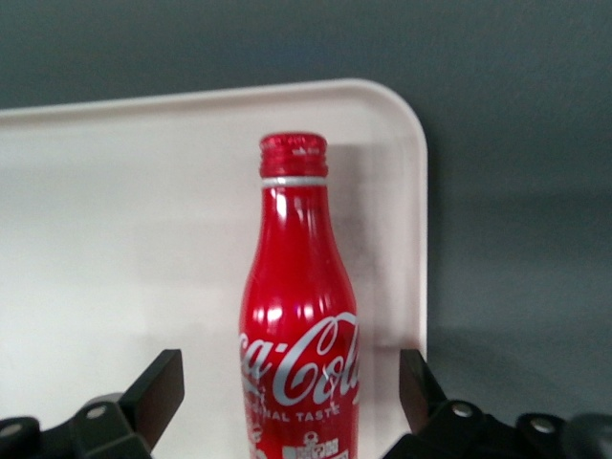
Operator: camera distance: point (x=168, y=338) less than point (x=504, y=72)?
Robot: no
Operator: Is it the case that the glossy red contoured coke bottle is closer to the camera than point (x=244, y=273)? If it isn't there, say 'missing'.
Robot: yes
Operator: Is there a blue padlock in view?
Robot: no
